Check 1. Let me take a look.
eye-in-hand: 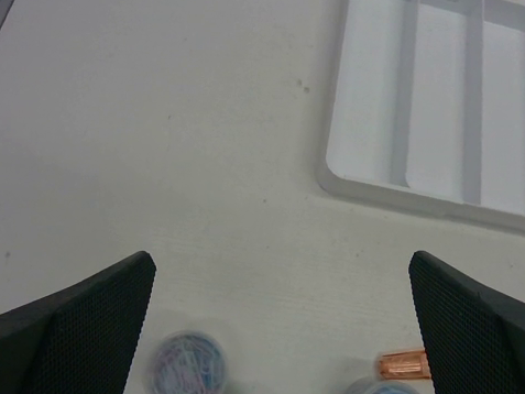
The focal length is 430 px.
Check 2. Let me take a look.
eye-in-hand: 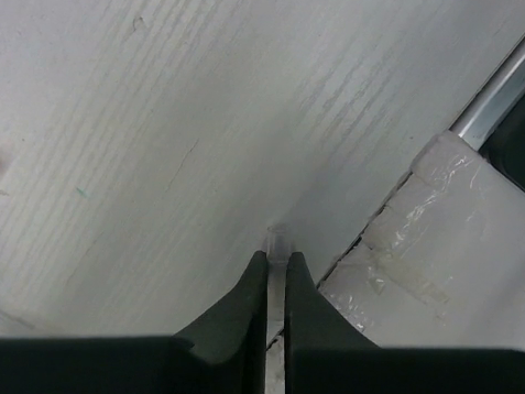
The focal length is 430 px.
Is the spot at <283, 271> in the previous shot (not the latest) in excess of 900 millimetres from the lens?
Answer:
No
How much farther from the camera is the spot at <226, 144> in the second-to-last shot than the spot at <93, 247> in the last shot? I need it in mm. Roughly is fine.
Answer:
273 millimetres
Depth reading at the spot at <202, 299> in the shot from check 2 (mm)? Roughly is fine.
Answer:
~155 millimetres
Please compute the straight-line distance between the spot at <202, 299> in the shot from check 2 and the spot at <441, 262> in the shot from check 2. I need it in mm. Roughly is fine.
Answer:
~87 millimetres
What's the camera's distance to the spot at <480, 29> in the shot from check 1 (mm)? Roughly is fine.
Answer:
~482 millimetres
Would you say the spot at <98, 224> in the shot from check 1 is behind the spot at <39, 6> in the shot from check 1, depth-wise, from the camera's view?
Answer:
No
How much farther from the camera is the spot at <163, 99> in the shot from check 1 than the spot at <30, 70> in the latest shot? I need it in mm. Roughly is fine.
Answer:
299 millimetres
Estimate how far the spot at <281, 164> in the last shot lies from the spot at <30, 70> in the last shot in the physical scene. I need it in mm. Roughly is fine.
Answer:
~79 millimetres
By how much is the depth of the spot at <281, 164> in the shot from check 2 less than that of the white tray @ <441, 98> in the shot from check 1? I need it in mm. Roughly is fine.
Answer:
318 millimetres
